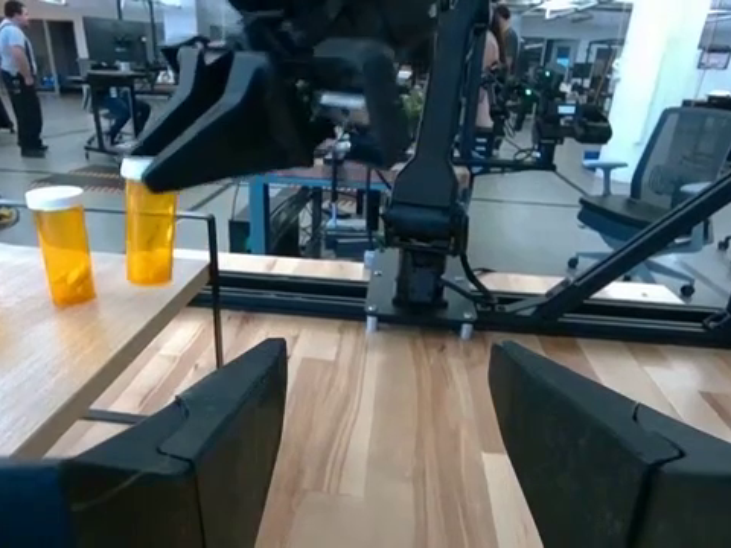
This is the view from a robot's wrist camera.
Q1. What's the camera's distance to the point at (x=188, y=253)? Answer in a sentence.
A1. The distance between the lens and the point at (x=188, y=253) is 0.351 metres.

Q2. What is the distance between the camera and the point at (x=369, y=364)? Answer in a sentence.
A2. The photo places the point at (x=369, y=364) at a depth of 0.493 metres.

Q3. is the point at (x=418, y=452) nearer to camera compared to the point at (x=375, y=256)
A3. yep

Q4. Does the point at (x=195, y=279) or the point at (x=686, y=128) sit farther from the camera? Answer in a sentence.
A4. Of the point at (x=195, y=279) and the point at (x=686, y=128), the one farther from the camera is the point at (x=686, y=128).

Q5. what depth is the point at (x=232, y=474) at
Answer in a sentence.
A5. In this image, the depth of the point at (x=232, y=474) is roughly 0.070 metres.

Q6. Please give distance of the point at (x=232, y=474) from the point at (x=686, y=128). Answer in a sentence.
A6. Going straight from the point at (x=232, y=474) to the point at (x=686, y=128) covers 3.194 metres.

